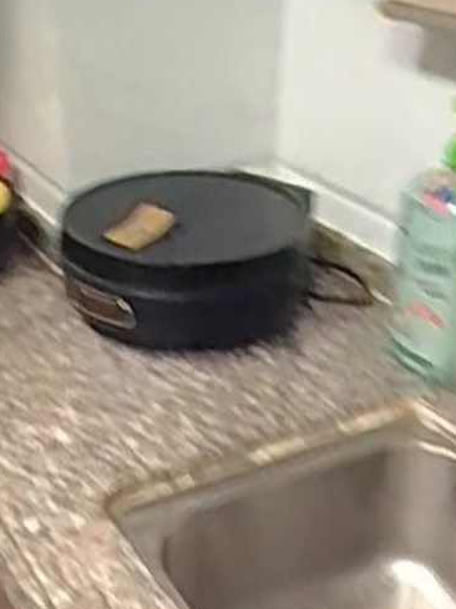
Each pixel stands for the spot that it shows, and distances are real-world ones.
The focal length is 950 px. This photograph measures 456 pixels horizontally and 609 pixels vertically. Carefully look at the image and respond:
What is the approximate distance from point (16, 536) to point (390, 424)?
0.428m

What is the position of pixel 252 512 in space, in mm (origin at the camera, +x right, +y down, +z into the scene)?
(24, 208, 937)

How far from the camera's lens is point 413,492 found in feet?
3.248

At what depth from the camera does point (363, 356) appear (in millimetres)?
1104

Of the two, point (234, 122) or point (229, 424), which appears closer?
point (229, 424)

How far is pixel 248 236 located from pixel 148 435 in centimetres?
25.0

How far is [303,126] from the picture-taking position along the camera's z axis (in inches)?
52.34

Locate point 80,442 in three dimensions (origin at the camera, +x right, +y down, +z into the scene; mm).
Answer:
(-148, 138, 934)

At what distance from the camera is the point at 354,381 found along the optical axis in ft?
3.511

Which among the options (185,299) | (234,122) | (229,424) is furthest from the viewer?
(234,122)

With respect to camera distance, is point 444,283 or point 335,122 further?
point 335,122

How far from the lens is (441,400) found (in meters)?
1.021

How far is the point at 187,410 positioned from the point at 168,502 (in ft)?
0.447

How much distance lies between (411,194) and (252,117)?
2.488 feet

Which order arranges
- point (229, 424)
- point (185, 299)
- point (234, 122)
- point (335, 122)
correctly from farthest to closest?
point (234, 122), point (335, 122), point (185, 299), point (229, 424)

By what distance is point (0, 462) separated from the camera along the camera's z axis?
0.904 metres

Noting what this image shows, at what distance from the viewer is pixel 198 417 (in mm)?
999

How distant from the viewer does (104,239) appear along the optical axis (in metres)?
1.066

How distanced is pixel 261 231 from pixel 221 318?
10.8 cm

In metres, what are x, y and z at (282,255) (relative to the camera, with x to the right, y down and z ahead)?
(0.060, -0.053, 1.065)

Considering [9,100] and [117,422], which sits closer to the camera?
[117,422]

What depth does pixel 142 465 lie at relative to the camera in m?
0.900

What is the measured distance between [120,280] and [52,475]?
26.2 centimetres
